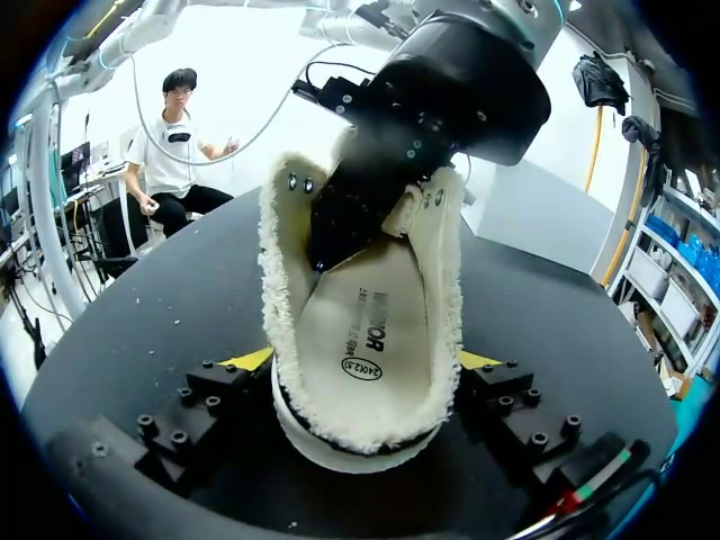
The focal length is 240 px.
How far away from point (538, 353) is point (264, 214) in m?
0.209

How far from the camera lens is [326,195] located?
0.135m

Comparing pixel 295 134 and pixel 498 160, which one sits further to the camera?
pixel 295 134

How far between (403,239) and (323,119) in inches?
54.62

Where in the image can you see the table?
(147, 326)

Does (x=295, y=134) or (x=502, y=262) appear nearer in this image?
(x=502, y=262)

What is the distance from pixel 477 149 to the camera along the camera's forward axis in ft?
0.281

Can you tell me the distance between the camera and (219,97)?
1085 millimetres

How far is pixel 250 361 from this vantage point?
0.085 metres

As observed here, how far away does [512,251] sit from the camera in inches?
12.22

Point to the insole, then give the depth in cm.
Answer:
[362, 331], 11.1 cm

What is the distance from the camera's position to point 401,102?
88 mm

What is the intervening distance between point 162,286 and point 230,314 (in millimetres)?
78

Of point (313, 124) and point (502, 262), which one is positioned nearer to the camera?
point (502, 262)

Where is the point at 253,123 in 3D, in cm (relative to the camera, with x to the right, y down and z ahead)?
(-69.6, -93.5, 120.4)

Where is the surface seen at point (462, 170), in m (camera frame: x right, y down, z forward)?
(0.214, -0.207, 0.441)

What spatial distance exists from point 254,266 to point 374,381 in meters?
0.146

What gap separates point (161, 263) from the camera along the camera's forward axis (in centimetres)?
16.5

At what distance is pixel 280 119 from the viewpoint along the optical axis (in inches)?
48.07
